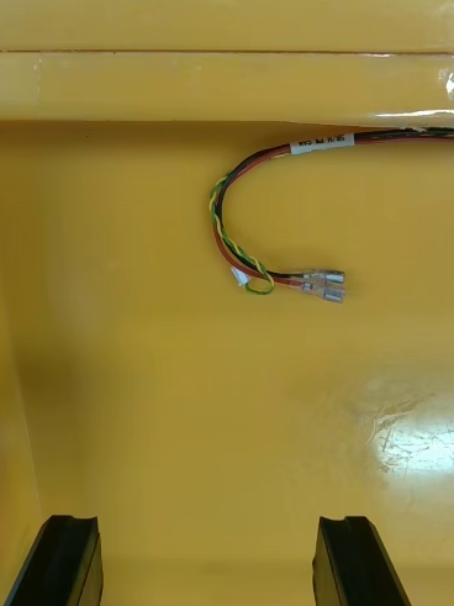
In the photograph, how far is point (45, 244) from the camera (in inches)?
7.78

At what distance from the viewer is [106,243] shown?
19.7 centimetres

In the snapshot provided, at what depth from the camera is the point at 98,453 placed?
23.9 centimetres

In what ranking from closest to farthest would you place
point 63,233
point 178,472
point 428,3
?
point 428,3, point 63,233, point 178,472

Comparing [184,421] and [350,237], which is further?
[184,421]

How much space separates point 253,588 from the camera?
27.7 cm

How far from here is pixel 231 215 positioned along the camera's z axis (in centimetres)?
19.3

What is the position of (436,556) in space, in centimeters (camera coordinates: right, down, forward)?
(11.3, 13.7, 26.8)

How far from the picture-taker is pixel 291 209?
193 mm

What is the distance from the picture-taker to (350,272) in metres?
0.204

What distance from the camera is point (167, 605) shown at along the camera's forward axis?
28.1cm

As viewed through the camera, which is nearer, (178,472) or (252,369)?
(252,369)

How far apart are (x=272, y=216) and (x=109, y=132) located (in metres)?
0.070

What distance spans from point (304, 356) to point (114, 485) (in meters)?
0.119

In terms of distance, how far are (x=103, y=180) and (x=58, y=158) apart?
0.061 ft

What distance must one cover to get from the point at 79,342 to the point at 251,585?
0.173m

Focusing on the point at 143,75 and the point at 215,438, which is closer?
the point at 143,75

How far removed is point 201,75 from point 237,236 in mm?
88

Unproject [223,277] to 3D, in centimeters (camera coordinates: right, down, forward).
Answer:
(-0.1, -1.1, 20.3)

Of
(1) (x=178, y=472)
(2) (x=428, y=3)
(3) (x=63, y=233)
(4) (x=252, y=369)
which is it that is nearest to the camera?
(2) (x=428, y=3)

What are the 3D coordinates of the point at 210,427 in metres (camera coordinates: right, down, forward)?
(-0.008, 0.059, 0.234)

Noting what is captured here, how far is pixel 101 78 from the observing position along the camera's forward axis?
0.113m

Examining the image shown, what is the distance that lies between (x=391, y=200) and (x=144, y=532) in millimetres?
207
